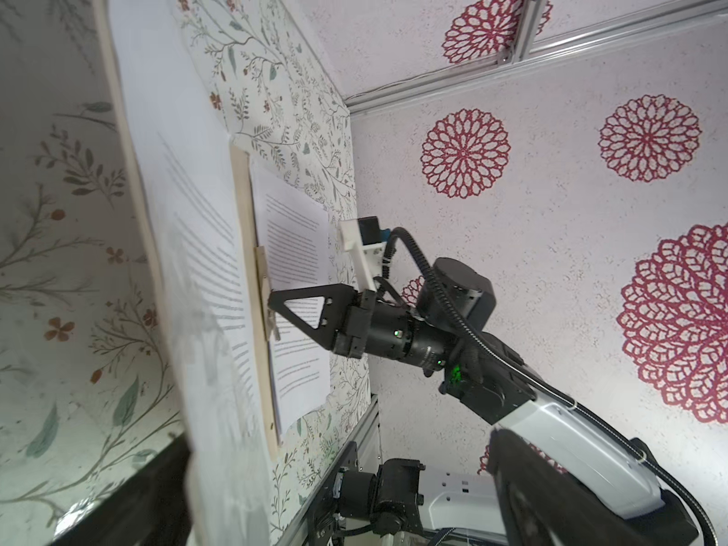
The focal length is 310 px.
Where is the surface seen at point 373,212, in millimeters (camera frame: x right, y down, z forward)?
(23, -157, 843)

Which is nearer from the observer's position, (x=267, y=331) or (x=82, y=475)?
(x=82, y=475)

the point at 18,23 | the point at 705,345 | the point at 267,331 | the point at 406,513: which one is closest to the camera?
the point at 18,23

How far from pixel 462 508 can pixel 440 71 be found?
0.842 m

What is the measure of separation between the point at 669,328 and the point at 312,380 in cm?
73.8

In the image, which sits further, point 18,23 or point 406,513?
point 406,513

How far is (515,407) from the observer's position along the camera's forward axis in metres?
0.328

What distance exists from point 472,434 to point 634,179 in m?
0.647

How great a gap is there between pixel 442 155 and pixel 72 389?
0.801 metres

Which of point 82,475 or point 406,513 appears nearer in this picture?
point 82,475

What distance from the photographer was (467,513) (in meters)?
0.429

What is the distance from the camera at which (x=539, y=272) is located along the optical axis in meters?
0.727

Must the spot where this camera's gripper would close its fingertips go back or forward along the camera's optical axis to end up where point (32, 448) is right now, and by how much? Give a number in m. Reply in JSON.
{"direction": "forward", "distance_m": 0.064}

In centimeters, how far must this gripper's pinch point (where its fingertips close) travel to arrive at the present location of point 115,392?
19.8

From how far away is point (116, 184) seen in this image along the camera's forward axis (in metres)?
0.212

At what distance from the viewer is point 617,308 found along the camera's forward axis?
26.92 inches

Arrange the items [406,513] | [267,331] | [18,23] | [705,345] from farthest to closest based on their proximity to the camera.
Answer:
1. [705,345]
2. [406,513]
3. [267,331]
4. [18,23]

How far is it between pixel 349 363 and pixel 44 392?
20.18 inches

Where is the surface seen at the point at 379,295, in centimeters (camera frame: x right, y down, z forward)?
(1.6, 2.3, 34.7)

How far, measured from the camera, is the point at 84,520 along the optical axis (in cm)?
5.8

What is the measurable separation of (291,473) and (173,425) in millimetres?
216

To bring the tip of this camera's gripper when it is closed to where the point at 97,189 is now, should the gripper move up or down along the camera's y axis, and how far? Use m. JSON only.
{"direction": "up", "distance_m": 0.103}

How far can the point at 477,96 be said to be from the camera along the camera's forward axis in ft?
2.525

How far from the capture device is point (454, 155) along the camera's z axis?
2.573 feet

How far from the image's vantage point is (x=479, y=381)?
1.038 ft

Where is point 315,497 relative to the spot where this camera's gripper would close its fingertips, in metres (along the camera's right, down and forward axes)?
(-0.068, 0.261, 0.358)

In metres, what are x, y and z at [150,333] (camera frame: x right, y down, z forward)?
(-0.165, 0.043, 0.229)
